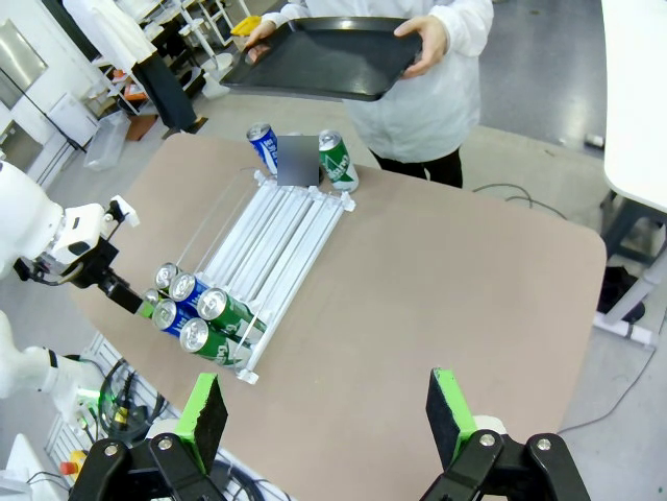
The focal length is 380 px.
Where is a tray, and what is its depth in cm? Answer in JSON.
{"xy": [346, 57], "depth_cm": 62.3}
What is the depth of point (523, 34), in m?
2.103
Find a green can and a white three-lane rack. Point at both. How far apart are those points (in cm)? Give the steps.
Green can: at (335, 157), depth ≈ 64.6 cm
White three-lane rack: at (261, 260), depth ≈ 71.7 cm
Gap across the image ≈ 22.9 cm
Depth gap = 71.7 − 64.6 = 7.1 cm
Total distance = √(gap across the image² + depth gap²) = √(22.9² + 7.1²) = 24.0 cm
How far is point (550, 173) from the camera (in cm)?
160.0
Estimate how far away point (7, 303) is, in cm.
270.1
